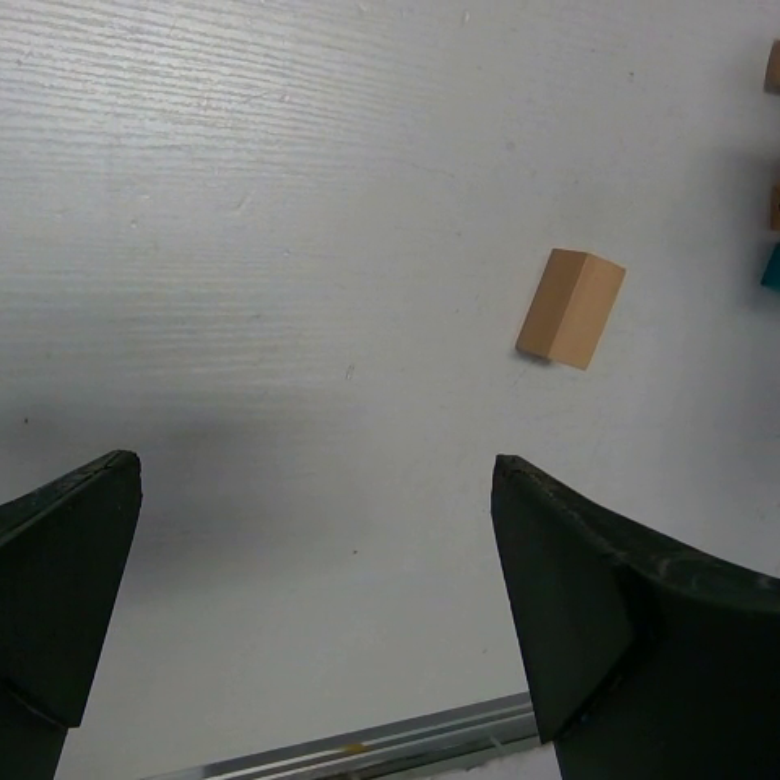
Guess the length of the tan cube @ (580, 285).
2.0 inches
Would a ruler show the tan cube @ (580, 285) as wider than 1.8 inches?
no
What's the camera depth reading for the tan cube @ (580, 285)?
11.1 inches
